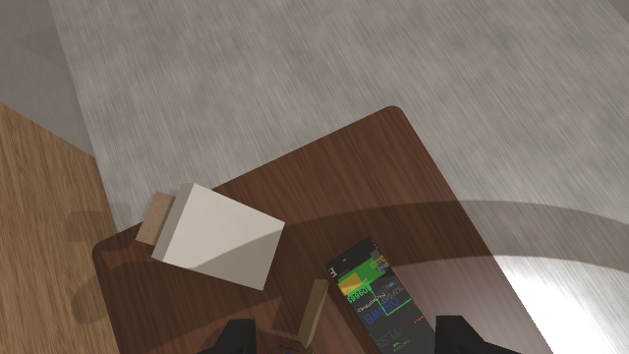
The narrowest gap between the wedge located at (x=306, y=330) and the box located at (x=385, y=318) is 0.6 centimeters.
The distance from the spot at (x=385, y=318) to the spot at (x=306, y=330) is 7.9 centimeters.
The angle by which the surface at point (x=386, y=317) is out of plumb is 90°.
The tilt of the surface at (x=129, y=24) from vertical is 90°.
